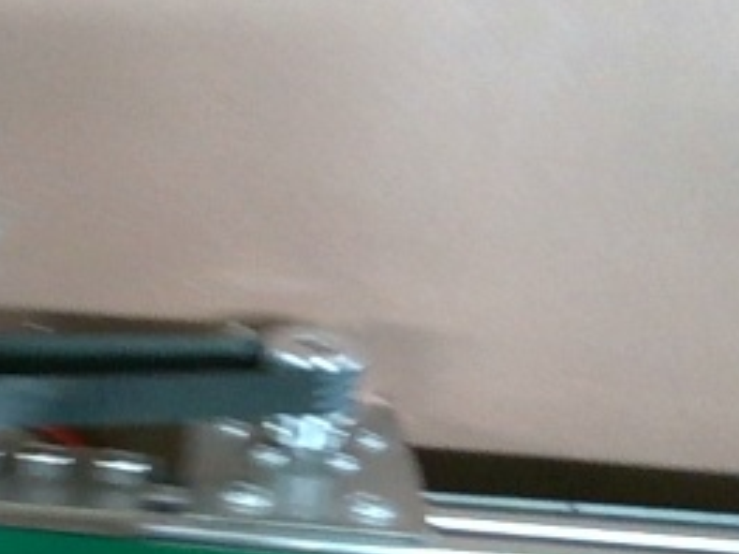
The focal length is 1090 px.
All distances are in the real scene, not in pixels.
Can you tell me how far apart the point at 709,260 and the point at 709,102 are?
0.118 ft

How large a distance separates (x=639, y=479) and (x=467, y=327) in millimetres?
62

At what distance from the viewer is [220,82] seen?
246mm

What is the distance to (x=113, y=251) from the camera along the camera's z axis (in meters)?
0.253

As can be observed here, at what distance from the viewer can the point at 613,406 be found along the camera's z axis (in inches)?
10.99

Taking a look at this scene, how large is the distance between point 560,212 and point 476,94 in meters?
0.034

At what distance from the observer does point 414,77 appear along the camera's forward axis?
25.1cm

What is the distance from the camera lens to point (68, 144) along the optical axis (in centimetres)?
24.5

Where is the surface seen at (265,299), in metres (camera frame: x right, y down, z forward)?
(-0.025, 0.006, 0.261)

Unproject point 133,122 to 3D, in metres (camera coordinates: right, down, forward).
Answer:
(-0.053, -0.034, 0.246)

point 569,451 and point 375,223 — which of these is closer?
point 375,223

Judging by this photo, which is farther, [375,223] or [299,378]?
[375,223]

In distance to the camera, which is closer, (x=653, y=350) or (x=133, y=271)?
(x=133, y=271)

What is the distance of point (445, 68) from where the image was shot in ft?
0.824

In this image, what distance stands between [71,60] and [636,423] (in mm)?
161

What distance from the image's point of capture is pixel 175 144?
0.248 meters

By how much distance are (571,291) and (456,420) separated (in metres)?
0.041

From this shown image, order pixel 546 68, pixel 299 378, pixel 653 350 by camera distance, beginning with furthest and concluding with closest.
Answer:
1. pixel 653 350
2. pixel 546 68
3. pixel 299 378

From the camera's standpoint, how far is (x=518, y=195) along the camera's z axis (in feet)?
0.857

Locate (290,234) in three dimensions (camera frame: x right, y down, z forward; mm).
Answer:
(-19, -9, 257)

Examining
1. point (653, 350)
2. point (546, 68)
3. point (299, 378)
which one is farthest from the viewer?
point (653, 350)

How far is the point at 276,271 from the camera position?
0.259 meters

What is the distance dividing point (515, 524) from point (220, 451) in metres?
0.062
